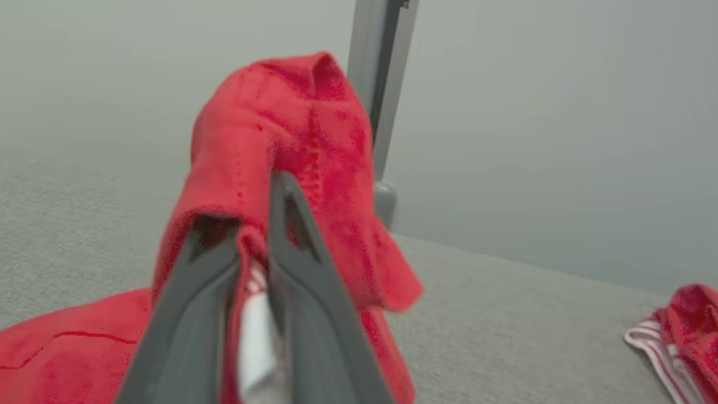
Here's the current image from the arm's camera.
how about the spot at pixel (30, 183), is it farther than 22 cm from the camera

Yes

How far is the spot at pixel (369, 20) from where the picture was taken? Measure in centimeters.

56.7 cm

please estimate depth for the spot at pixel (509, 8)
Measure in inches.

21.0 in

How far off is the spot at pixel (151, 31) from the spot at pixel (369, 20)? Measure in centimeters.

29.2 cm

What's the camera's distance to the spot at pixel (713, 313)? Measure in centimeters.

30.0 cm

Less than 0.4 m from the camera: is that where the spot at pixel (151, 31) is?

No

